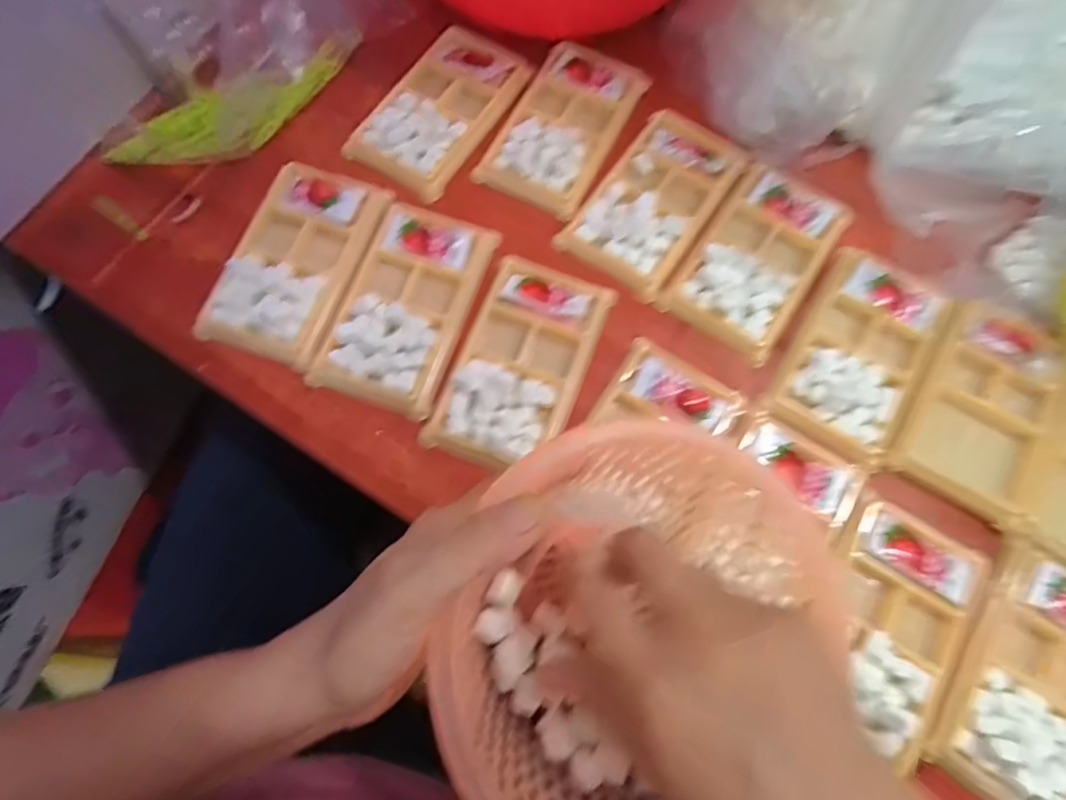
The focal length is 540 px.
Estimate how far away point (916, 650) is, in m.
0.289
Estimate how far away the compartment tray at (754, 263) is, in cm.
36.9
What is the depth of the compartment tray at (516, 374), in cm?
34.1
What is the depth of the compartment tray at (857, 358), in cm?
35.0
